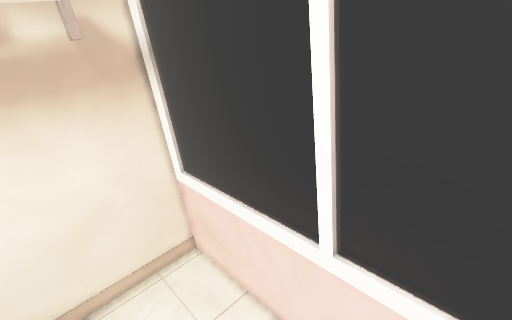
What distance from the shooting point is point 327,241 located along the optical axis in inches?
34.05

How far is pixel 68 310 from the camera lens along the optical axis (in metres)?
1.449

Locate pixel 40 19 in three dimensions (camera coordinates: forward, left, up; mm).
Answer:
(1115, 834, 544)

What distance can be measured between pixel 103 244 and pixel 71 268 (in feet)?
0.553

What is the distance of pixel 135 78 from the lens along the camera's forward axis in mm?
1399

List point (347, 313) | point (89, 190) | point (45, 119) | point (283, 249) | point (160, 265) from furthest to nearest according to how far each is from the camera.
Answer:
point (160, 265)
point (89, 190)
point (45, 119)
point (283, 249)
point (347, 313)

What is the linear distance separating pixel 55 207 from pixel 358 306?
1314 mm

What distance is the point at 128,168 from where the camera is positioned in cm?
148.0

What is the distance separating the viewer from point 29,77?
1134 mm

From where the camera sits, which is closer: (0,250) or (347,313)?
(347,313)

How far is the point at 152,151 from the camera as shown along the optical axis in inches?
60.80

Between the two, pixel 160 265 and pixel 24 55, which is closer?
pixel 24 55

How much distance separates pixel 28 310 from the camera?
4.358 feet

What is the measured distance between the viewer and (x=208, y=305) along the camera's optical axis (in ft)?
4.855

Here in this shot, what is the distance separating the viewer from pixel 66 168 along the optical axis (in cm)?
129.4

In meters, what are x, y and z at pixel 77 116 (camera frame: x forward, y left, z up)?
(1.274, 0.790, 0.193)

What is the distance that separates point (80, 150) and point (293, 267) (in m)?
1.070

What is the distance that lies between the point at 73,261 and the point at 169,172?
62.9cm

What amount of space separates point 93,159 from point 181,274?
82.4 centimetres

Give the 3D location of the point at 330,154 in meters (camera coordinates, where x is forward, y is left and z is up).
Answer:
(0.731, -0.189, 0.014)

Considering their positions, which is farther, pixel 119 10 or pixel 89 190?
pixel 89 190

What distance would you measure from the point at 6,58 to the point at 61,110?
24.9 cm

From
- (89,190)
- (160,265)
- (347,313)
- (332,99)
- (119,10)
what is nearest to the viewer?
(332,99)
